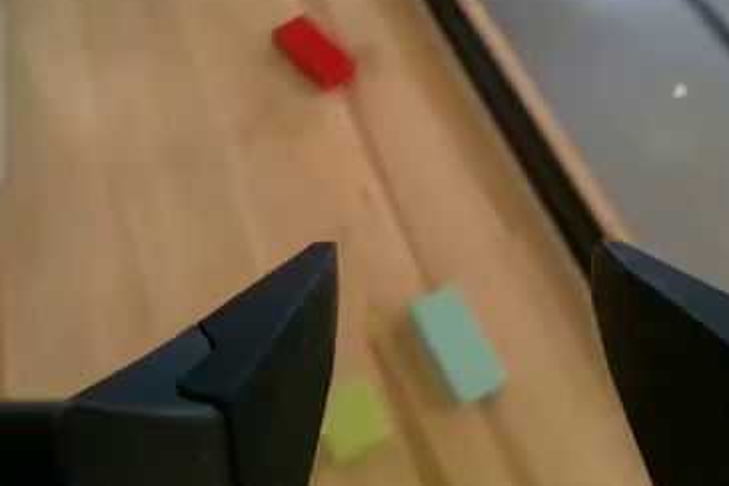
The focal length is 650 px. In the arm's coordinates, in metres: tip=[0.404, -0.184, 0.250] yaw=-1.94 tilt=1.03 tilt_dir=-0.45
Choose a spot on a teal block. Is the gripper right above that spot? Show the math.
Teal block: pixel (456, 345)
Where the gripper would land: below the picture
Gap right in the picture ≈ 0.045 m
Gap up in the picture ≈ 0.086 m
Picture right, in the arm's axes = (cos(yaw), sin(yaw)) = (cos(-1.94), sin(-1.94)) = (-0.361, -0.933)
Picture up, in the arm's axes = (-sin(yaw), cos(yaw)) = (0.933, -0.361)
Move = gap right × picture right + gap up × picture up = 0.045 × (-0.361, -0.933) + 0.086 × (0.933, -0.361) = (0.064, -0.073) m
Goal = tip + move = (0.404, -0.184) + (0.064, -0.073) = (0.468, -0.257) m
Length of the move = √(0.064² + (-0.073)²) = 0.097 m
Lined up (within 0.02 m)? 0.097 ≥ 0.02, so no
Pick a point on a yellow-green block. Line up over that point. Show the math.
Yellow-green block: pixel (356, 423)
Where the gripper would land: below the picture
Gap right in the picture ≈ -0.008 m
Gap up in the picture ≈ 0.039 m
Picture right, in the arm's axes = (cos(yaw), sin(yaw)) = (cos(-1.94), sin(-1.94)) = (-0.361, -0.933)
Picture up, in the arm's axes = (-sin(yaw), cos(yaw)) = (0.933, -0.361)
Move = gap right × picture right + gap up × picture up = -0.008 × (-0.361, -0.933) + 0.039 × (0.933, -0.361) = (0.039, -0.007) m
Goal = tip + move = (0.404, -0.184) + (0.039, -0.007) = (0.443, -0.191) m
Length of the move = √(0.039² + (-0.007)²) = 0.040 m
Lined up before the move (within 0.02 m)? 0.040 ≥ 0.02, so no
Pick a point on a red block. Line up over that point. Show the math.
Red block: pixel (314, 49)
Where the gripper would land: below the picture
Gap right in the picture ≈ -0.054 m
Gap up in the picture ≈ 0.300 m
Picture right, in the arm's axes = (cos(yaw), sin(yaw)) = (cos(-1.94), sin(-1.94)) = (-0.361, -0.933)
Picture up, in the arm's axes = (-sin(yaw), cos(yaw)) = (0.933, -0.361)
Move = gap right × picture right + gap up × picture up = -0.054 × (-0.361, -0.933) + 0.300 × (0.933, -0.361) = (0.299, -0.058) m
Goal = tip + move = (0.404, -0.184) + (0.299, -0.058) = (0.703, -0.242) m
Length of the move = √(0.299² + (-0.058)²) = 0.305 m
Lined up before the move (within 0.02 m)? 0.305 ≥ 0.02, so no
